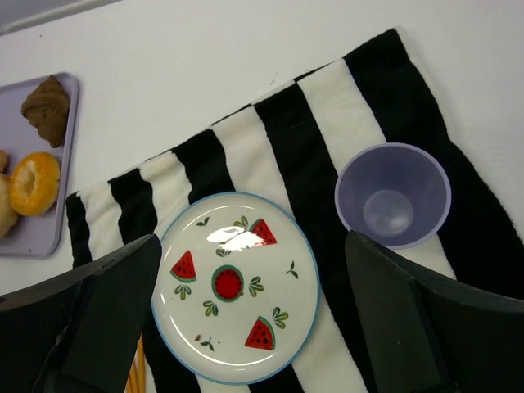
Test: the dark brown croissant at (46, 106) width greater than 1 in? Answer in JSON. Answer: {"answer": true}
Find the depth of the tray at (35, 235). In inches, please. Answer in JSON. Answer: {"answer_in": 19.7}
